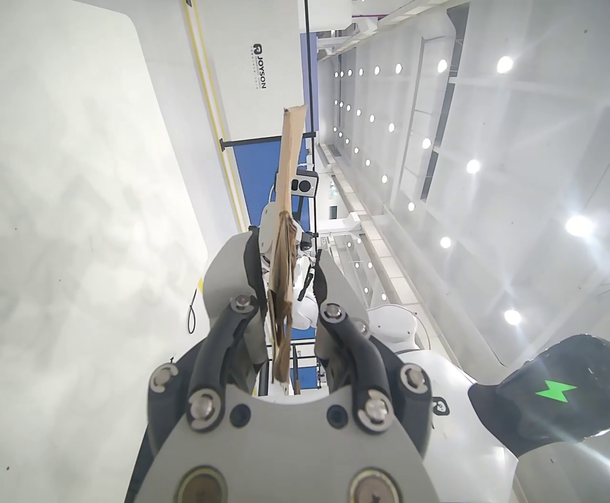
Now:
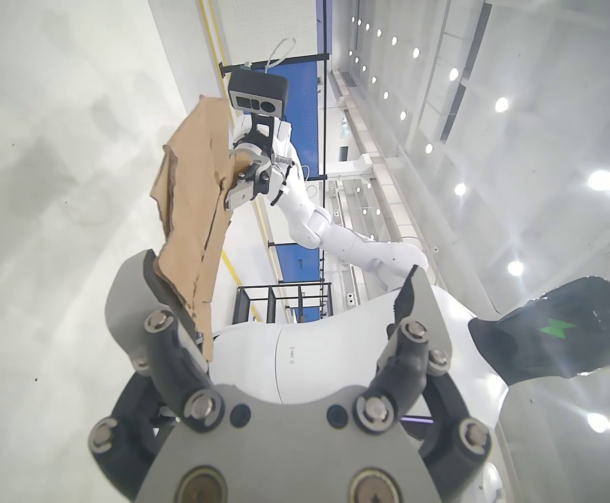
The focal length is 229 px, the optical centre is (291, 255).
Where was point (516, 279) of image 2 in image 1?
[515, 328]
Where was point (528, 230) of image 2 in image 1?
[517, 278]
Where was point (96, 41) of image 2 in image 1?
[104, 133]
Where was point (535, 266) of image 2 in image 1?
[531, 315]
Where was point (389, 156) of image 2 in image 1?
[375, 214]
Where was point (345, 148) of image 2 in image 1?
[334, 208]
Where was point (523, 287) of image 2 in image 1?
[522, 336]
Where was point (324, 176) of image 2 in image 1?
[315, 234]
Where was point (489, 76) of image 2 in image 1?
[458, 143]
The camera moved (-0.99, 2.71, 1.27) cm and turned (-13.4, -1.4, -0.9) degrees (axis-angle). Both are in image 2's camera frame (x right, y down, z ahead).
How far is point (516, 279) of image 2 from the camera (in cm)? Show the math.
In image 1: (515, 328)
Lens distortion: too large to triangulate
Depth by eye ≈ 342.6 cm
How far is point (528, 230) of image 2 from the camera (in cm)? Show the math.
In image 1: (517, 278)
Lens distortion: too large to triangulate
Depth by eye ≈ 318.8 cm
